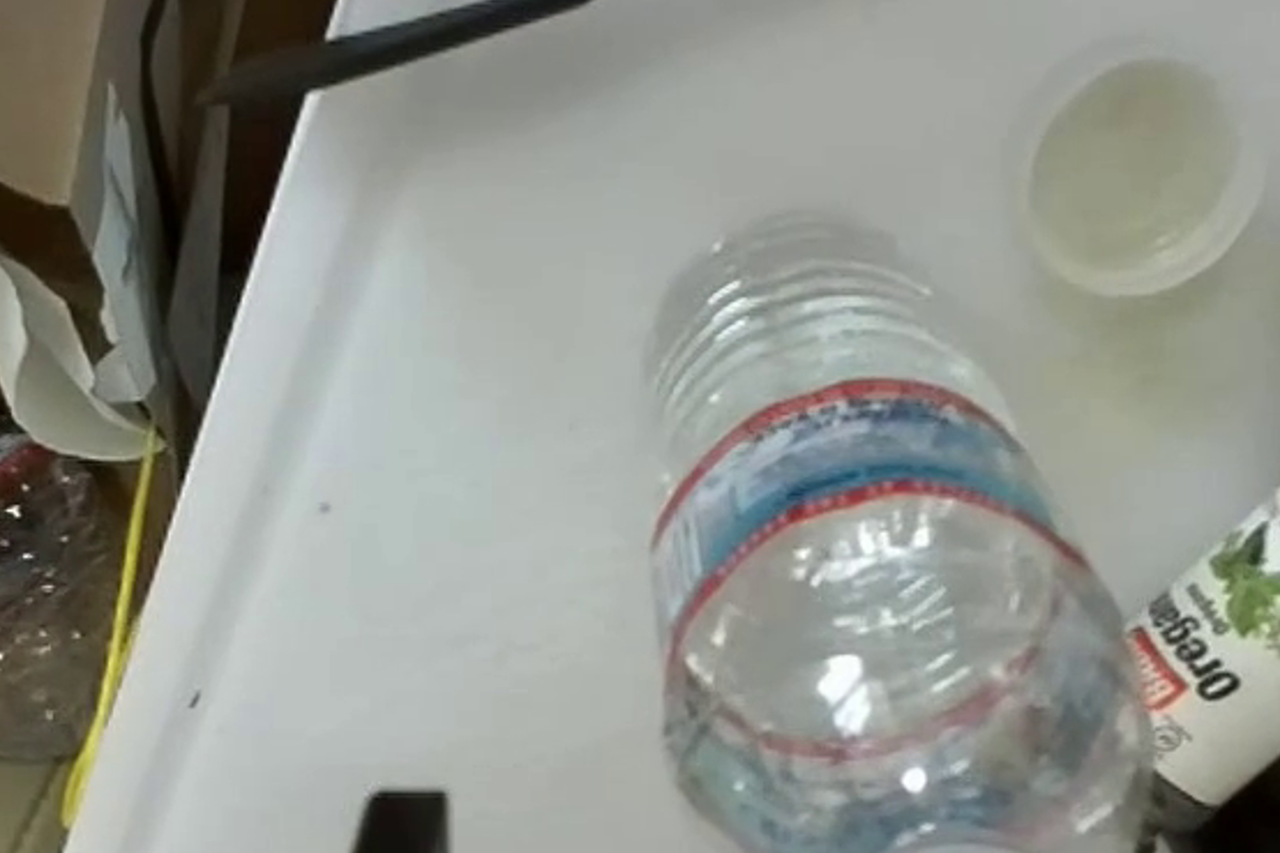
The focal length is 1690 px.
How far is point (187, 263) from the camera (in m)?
0.61
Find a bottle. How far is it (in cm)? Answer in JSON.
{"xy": [866, 600], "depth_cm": 20.8}
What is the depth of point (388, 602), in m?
0.38
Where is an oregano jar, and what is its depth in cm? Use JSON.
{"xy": [1267, 637], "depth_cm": 34.1}
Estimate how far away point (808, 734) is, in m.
0.21
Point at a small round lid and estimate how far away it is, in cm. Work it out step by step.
Pixel: (1135, 176)
Edge pixels: (1021, 236), (1240, 127)
Size in pixels = √((1240 - 1021)² + (236 - 127)²) = 245 px
True size ≈ 4.5 cm
Distance from the camera = focal length × true size / size in pixels = 1690 × 4.5 / 245 = 31.0 cm
